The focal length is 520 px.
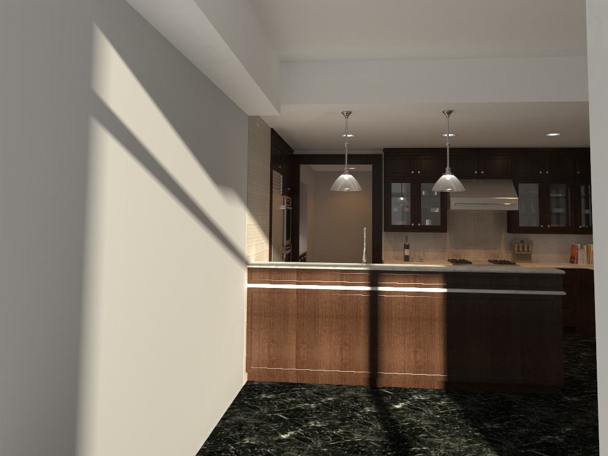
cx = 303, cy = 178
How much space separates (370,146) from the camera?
777cm

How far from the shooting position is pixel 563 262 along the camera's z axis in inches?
306

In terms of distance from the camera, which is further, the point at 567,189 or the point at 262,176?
the point at 567,189

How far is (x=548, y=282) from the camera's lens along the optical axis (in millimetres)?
4652

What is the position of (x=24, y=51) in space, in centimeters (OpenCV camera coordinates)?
(-87, -39, 163)

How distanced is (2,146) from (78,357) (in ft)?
2.86

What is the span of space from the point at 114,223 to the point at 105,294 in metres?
0.30

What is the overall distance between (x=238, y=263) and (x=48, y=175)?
293 cm

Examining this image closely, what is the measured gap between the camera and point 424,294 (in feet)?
15.6

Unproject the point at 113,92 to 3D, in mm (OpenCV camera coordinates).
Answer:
(-810, -363, 2224)

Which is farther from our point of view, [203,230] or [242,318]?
[242,318]

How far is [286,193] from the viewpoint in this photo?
761cm

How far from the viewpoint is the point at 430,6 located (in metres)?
3.63

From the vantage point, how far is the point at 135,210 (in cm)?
245

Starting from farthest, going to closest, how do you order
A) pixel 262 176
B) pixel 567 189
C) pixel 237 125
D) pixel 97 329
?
pixel 567 189 > pixel 262 176 > pixel 237 125 > pixel 97 329

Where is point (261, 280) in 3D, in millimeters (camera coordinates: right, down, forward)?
(-397, 956, 4908)

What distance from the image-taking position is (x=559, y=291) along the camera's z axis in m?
4.62

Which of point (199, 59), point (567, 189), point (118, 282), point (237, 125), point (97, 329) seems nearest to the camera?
point (97, 329)

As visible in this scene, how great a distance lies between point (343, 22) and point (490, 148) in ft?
14.9

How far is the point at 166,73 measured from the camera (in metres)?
2.84

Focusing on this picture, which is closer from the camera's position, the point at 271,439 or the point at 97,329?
the point at 97,329

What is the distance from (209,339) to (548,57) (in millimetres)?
3767

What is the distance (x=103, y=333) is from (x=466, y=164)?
6523 millimetres
